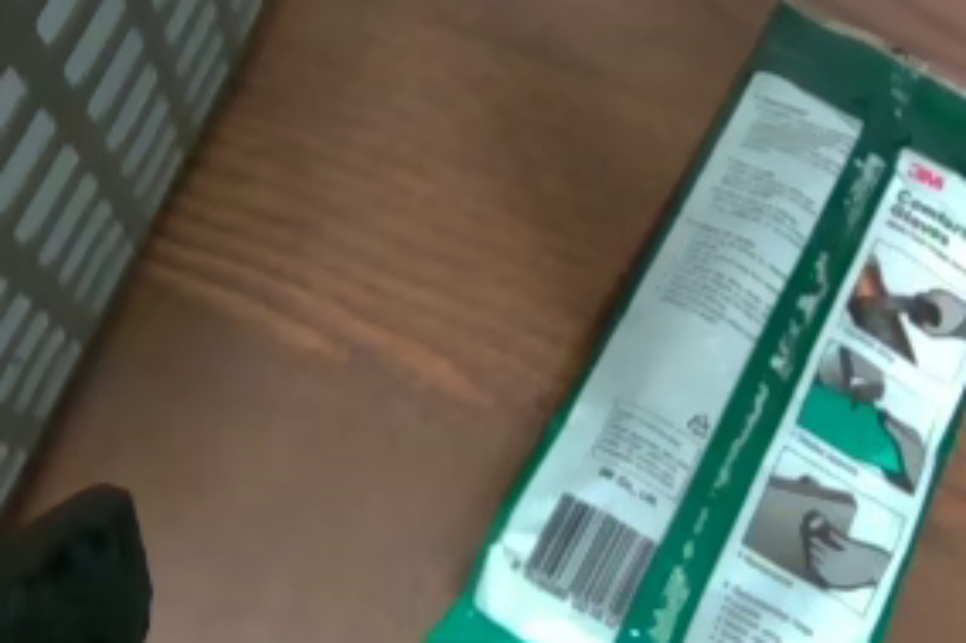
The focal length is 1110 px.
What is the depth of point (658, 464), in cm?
38.1
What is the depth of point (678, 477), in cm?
38.1
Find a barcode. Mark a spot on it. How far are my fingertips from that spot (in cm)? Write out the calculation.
Where the fingertips would meet: at (588, 562), depth ≈ 9.5 cm
Barcode: at (586, 563), depth ≈ 36.3 cm
Ahead = object depth − fingertip depth = 36.3 − 9.5 = 26.8 cm
Right of the fingertips ≈ -0.3 cm
Down from the fingertips ≈ 9.5 cm
Straight-line distance = √(ahead² + right² + down²) = √(26.8² + (-0.3)² + 9.5²) = 28.4 cm
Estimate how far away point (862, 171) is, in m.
0.449
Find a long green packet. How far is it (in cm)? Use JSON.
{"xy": [671, 610], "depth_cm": 36.1}
